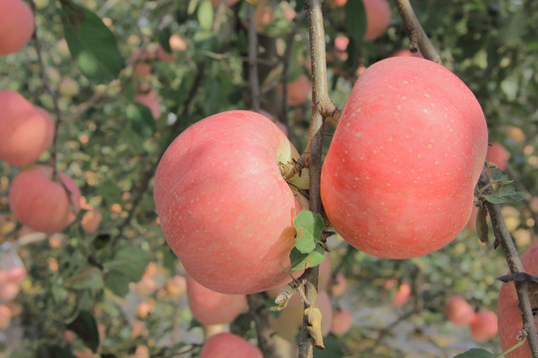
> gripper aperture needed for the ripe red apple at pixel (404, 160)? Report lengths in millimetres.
Approximately 89 millimetres.
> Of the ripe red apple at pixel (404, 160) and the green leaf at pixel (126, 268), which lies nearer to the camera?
Going with the ripe red apple.
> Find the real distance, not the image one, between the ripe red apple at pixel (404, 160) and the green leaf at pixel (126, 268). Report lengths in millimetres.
I get 307 millimetres.
